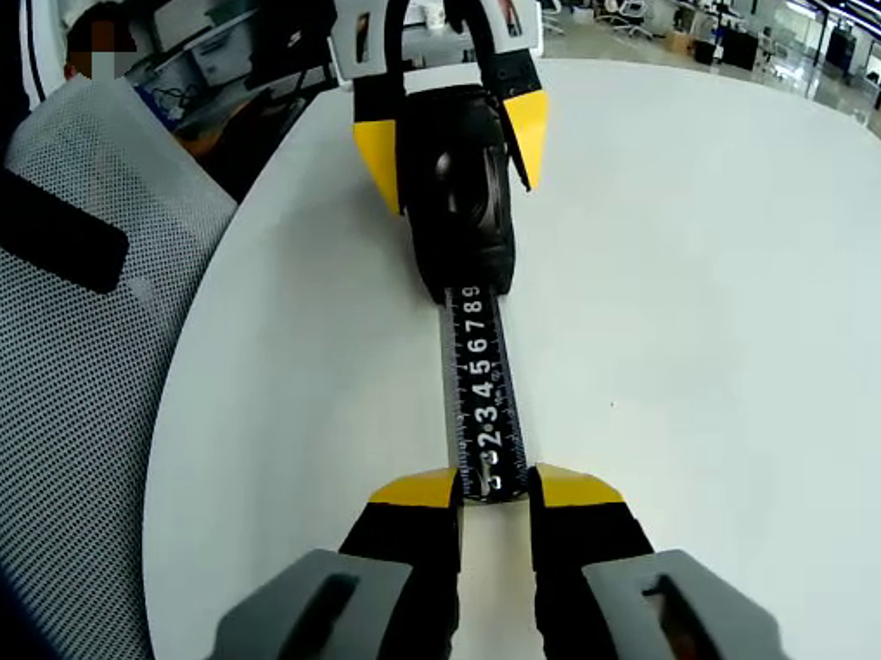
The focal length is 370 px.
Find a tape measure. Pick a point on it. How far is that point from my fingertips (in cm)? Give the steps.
Where the fingertips would meet: pixel (497, 465), depth ≈ 12.5 cm
Tape measure: pixel (482, 392), depth ≈ 13.5 cm
Forward = object depth - fingertip depth = 13.5 - 12.5 = 1.0 cm
Right of the fingertips ≈ -0.6 cm
Down from the fingertips ≈ -2.6 cm
Straight-line distance = √(forward² + right² + down²) = √(1.0² + (-0.6)² + (-2.6)²) = 2.8 cm
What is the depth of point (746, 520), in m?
0.10
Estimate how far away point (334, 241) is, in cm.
21.4
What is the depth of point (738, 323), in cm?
15.9
